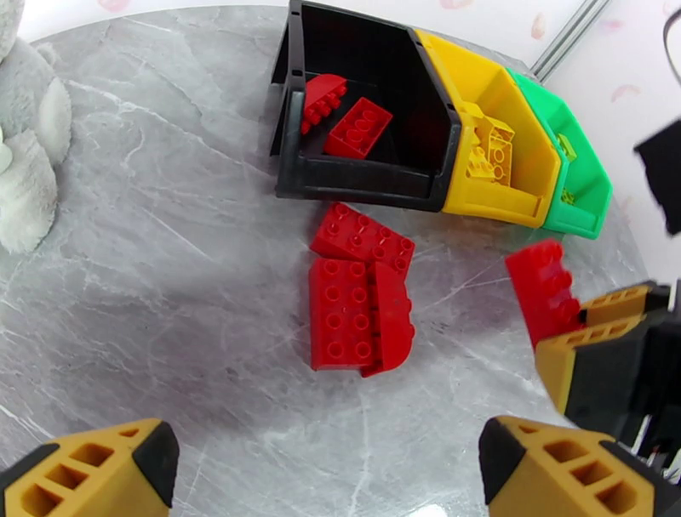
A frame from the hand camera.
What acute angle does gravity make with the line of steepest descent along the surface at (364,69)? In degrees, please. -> 2
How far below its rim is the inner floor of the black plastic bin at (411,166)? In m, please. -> 0.075
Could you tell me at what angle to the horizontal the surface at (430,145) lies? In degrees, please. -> 90
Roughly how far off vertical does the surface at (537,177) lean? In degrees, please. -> 3
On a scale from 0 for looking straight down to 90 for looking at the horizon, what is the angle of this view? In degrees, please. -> 31
